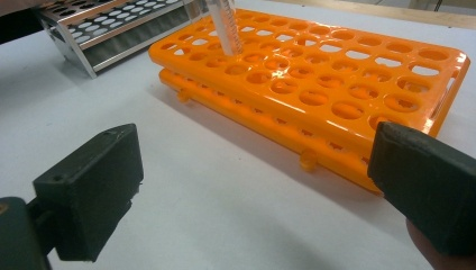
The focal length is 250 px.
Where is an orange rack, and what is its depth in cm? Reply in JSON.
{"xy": [321, 80], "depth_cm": 17.5}
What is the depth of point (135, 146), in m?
0.083
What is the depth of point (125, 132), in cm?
8.0
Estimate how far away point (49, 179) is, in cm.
5.8
